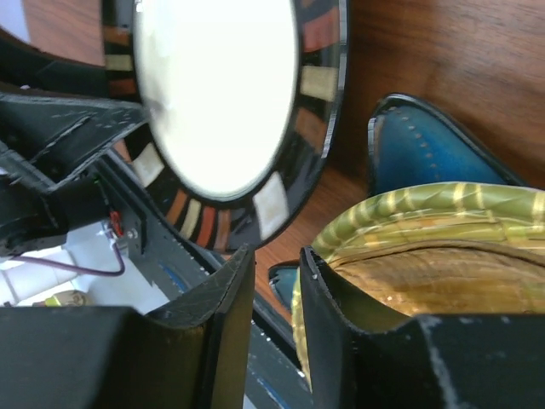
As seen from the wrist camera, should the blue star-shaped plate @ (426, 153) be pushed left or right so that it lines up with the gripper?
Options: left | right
left

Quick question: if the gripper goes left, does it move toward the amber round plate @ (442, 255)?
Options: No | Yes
No

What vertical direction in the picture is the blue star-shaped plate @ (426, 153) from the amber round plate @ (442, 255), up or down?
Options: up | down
up

